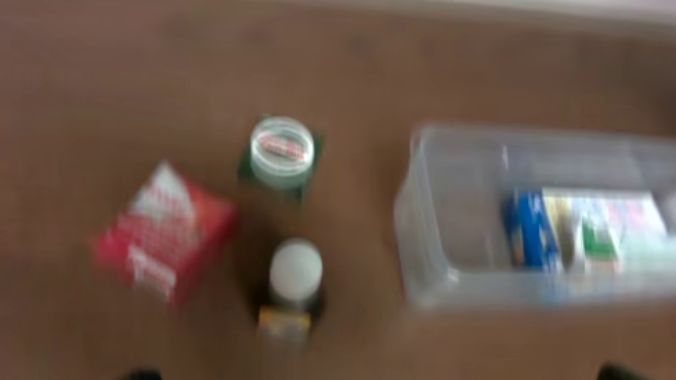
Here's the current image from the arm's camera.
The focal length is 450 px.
In the real world, how wide is the white cap at pixel (296, 268)?
(A) 0.05 meters (B) 0.03 meters
(B) 0.03 meters
Who's farther from the camera here, the red box or the white cap at pixel (296, 268)?
(A) the red box (B) the white cap
(A) the red box
The white cap at pixel (296, 268) to the red box at pixel (163, 241), how far?
(A) 0.13 meters (B) 0.07 meters
(A) 0.13 meters
